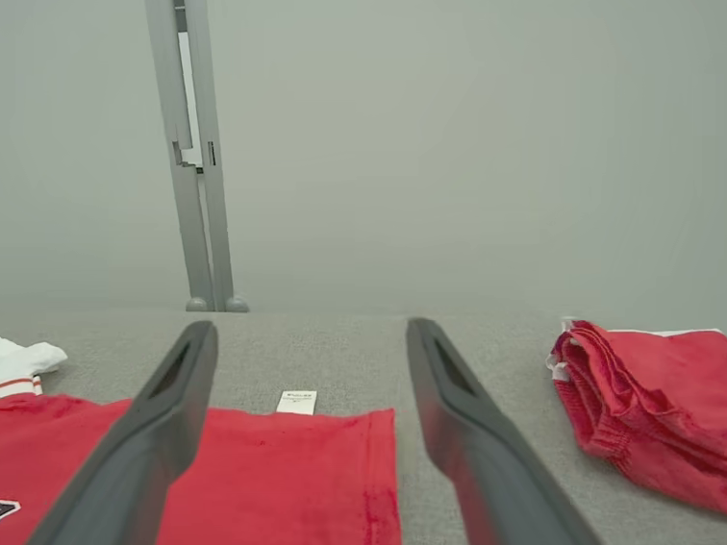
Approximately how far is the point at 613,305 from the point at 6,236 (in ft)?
3.383

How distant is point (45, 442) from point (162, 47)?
1.892 feet

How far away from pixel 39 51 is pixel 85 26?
0.082m

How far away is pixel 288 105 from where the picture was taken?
2.251 feet

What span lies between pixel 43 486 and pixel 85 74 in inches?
24.52

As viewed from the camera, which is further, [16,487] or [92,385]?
[92,385]

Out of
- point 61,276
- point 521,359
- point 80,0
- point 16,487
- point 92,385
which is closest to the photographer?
point 16,487

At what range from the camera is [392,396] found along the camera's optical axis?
1.184 ft

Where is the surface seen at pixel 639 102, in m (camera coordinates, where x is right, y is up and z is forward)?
(0.369, 0.230, 0.708)

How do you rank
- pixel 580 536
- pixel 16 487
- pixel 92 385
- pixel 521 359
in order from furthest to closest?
pixel 521 359 > pixel 92 385 > pixel 16 487 > pixel 580 536

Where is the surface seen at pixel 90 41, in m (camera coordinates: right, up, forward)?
(-0.388, 0.332, 0.637)

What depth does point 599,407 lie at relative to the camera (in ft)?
1.112

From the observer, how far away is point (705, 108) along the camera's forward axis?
0.713 m

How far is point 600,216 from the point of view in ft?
2.526

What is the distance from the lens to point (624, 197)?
75.9 cm

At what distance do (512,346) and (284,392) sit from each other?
216 millimetres

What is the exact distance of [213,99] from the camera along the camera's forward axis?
67.9 centimetres

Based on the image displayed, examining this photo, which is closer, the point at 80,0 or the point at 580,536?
the point at 580,536

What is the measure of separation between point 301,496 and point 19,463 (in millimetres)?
176

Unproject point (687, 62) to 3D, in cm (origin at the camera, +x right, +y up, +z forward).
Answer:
(42.1, 27.5, 69.0)

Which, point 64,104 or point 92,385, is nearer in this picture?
point 92,385

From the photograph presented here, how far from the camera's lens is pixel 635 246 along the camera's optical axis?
2.595 feet

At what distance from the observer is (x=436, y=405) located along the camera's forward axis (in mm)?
88
